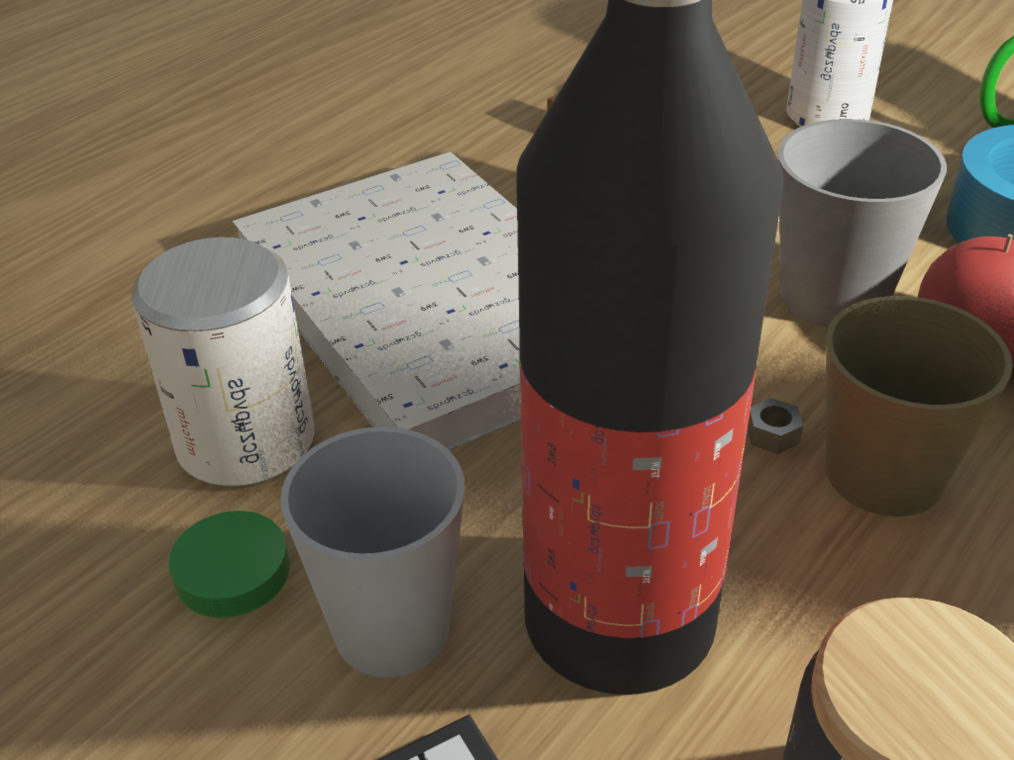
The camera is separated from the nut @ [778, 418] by 0.631 m.
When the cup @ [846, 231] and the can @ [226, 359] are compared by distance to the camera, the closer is the can.
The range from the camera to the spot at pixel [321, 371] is 0.678 m.
